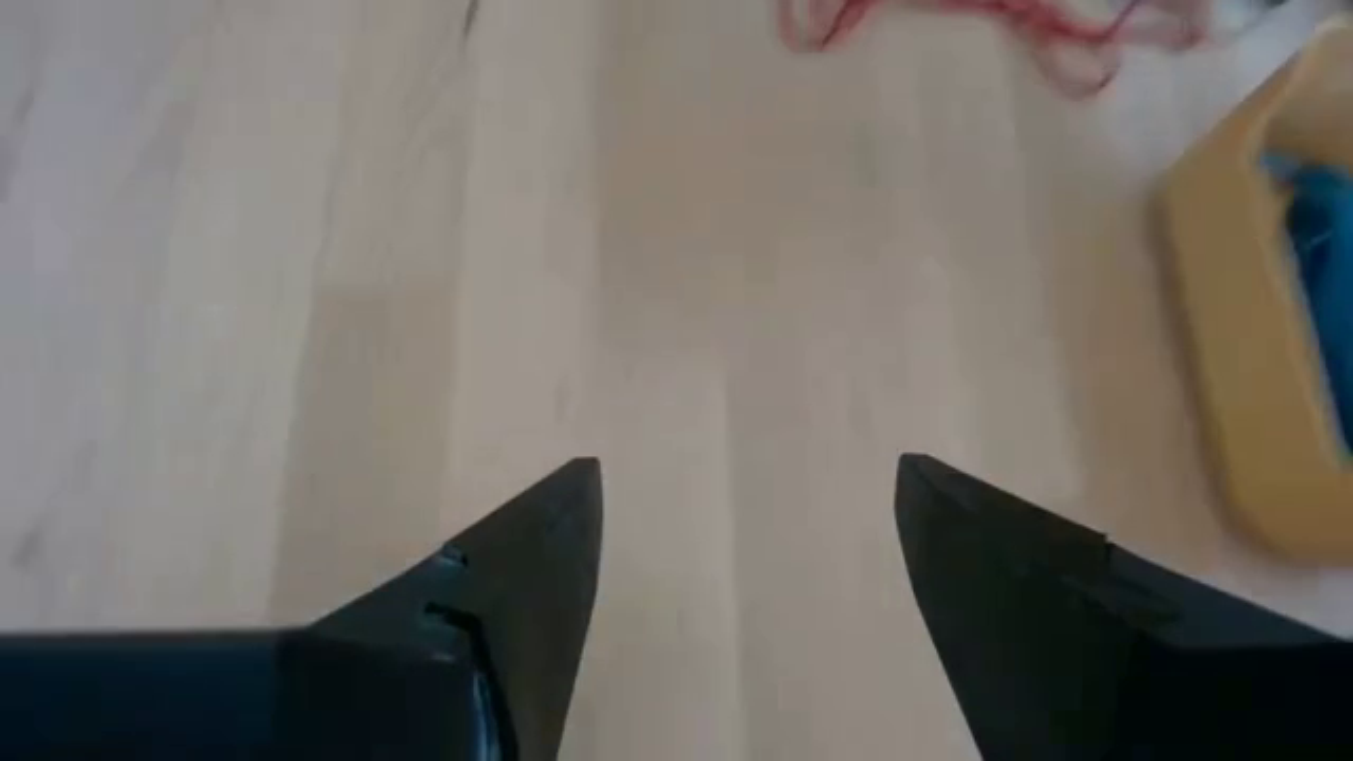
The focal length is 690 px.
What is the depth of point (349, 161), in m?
0.243
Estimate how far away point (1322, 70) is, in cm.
26.8
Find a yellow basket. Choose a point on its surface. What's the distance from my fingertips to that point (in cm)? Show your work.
Where the fingertips would meet: at (741, 492), depth ≈ 10.9 cm
Yellow basket: at (1280, 453), depth ≈ 24.6 cm
Ahead = object depth − fingertip depth = 24.6 − 10.9 = 13.7 cm
Right of the fingertips ≈ 20.9 cm
Down from the fingertips ≈ 1.0 cm
Total distance = √(ahead² + right² + down²) = √(13.7² + 20.9² + 1.0²) = 25.0 cm
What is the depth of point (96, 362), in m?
0.208
